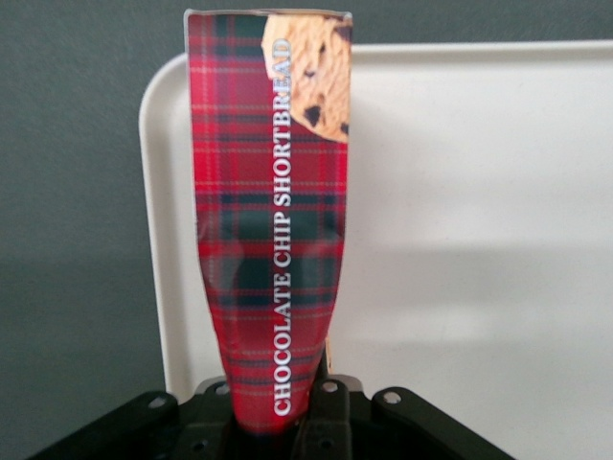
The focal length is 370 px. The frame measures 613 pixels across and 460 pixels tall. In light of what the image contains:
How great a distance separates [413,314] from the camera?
20.6cm

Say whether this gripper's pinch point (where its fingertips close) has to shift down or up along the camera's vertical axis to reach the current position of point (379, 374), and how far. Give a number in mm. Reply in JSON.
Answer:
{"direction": "down", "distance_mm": 27}

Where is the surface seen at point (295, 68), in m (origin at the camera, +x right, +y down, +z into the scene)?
(-0.003, -0.037, 0.081)

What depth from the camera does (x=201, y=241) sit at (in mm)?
87

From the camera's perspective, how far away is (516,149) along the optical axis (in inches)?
7.56

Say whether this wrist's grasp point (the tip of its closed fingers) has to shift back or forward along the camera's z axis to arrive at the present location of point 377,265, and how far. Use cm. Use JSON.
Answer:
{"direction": "forward", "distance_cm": 3.6}

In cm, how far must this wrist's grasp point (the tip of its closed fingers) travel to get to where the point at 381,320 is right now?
6.7

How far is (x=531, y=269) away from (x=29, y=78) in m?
0.276

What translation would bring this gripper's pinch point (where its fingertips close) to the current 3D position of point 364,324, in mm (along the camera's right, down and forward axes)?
(42, -3, 42)

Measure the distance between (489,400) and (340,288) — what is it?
11.3 cm

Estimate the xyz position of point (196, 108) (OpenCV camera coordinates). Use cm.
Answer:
(-2.5, -2.8, 8.1)

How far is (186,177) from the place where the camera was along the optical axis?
0.622ft

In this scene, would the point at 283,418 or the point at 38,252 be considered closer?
the point at 283,418

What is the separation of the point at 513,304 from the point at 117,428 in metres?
0.198

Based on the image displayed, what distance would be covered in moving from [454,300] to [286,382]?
0.459 feet

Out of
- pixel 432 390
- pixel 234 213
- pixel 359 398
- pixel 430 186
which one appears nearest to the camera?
pixel 234 213

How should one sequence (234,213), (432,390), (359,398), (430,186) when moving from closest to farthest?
(234,213), (359,398), (430,186), (432,390)

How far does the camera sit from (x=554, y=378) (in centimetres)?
21.6

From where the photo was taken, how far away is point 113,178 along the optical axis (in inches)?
7.48

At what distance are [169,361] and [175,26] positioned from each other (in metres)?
0.170

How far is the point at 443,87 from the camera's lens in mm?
186

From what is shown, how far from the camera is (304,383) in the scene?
96mm

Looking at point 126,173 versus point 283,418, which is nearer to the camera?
point 283,418

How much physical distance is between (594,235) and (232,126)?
21.1 centimetres

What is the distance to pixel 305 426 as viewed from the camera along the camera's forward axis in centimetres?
9.3

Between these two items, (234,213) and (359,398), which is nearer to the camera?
(234,213)

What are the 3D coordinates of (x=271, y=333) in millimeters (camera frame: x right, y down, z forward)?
(-9, 24, 91)
